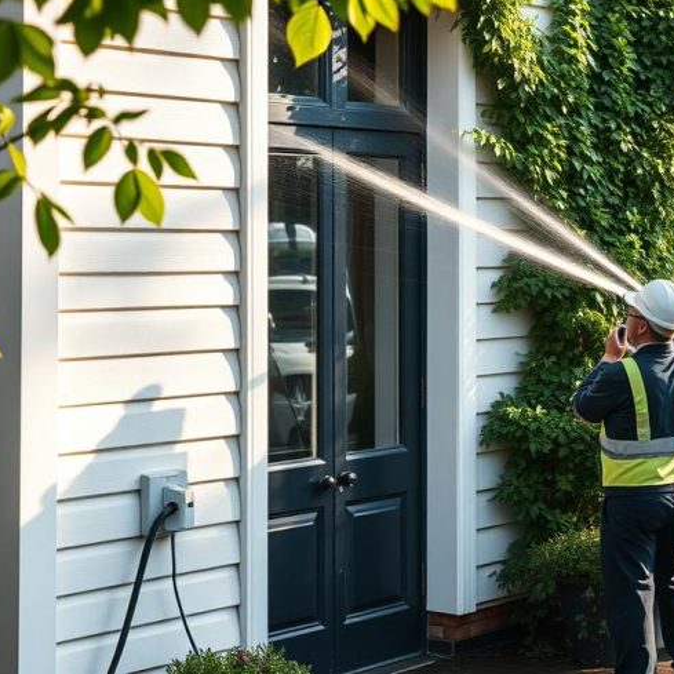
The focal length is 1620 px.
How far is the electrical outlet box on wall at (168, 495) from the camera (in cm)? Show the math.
Endpoints: (172, 471), (172, 533)
Physical size ≈ 26.4 cm
Size in pixels = 533 - 471 = 62 px
Distance from the camera = focal length · physical size / size in pixels = 1620 · 26.4 / 62 = 689.8 cm
